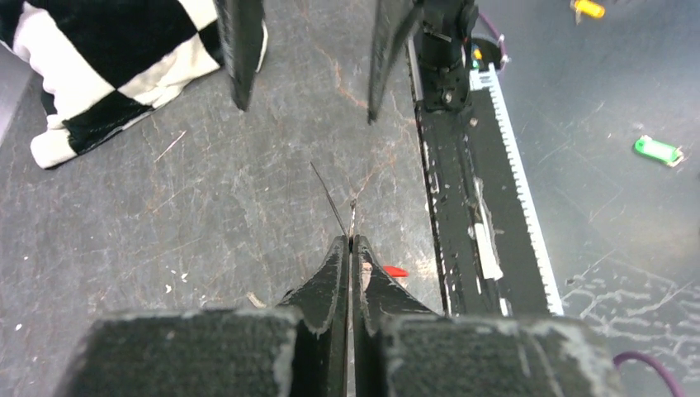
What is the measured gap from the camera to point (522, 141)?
500 mm

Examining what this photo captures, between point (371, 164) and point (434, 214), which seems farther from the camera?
point (371, 164)

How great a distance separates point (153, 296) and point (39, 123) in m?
0.418

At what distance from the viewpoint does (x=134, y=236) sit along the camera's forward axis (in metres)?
0.502

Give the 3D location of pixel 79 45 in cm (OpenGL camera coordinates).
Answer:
(-38.8, 21.6, -49.6)

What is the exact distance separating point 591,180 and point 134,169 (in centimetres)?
66.0

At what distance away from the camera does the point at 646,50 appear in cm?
54.4

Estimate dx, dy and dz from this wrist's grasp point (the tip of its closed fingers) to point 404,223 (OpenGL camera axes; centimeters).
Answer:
(6.6, -1.3, -31.9)

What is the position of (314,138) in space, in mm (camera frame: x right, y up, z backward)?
(-62, 92, -541)

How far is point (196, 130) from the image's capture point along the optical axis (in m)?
0.573

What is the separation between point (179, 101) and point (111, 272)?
295 mm

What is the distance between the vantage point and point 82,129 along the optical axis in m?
0.554

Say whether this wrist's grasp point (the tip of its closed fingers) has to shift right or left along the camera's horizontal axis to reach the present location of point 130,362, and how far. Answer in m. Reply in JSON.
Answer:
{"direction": "left", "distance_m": 0.018}

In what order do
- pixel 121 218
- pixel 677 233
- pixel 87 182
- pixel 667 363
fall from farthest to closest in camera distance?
pixel 87 182 → pixel 121 218 → pixel 677 233 → pixel 667 363

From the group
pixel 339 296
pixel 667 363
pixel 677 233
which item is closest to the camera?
pixel 339 296

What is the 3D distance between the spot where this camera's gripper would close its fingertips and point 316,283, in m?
0.054

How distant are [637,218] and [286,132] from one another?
0.486 meters

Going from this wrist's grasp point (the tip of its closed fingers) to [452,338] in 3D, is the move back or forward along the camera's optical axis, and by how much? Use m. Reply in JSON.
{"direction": "back", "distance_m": 0.117}

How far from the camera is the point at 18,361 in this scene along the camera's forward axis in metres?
0.444

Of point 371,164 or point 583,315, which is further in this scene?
point 371,164

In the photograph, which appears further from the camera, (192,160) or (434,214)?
(192,160)

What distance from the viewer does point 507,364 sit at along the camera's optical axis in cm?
3.0

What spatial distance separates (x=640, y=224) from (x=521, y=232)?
0.144m

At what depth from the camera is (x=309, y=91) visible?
0.583 meters

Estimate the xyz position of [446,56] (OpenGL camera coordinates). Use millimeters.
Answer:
(134, 212, -528)

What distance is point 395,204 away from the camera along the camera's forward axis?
481 mm

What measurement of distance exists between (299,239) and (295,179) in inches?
3.58
